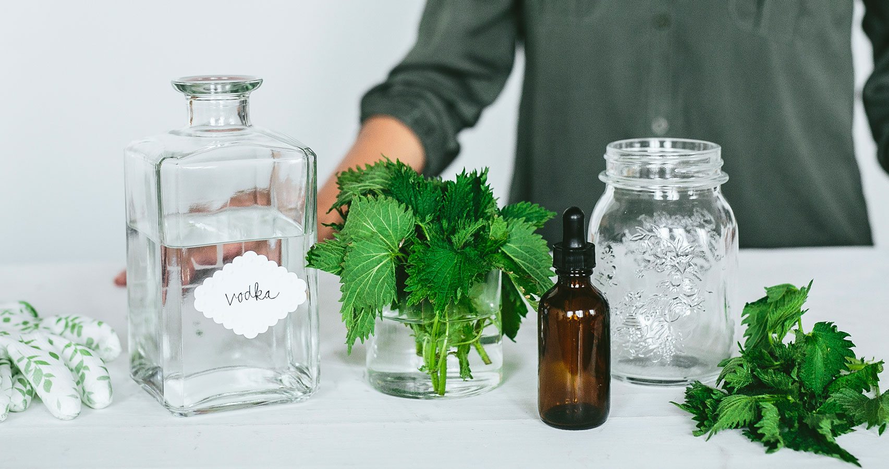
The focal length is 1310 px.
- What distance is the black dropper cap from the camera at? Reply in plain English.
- 66.7 cm or so.
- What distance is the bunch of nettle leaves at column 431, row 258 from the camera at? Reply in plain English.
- 68.6 cm or so.
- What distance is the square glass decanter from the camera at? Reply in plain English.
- 69.8 cm or so.
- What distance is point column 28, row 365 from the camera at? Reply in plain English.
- 70.2 cm or so.
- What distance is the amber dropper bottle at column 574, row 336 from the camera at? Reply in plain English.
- 67.9 cm or so.
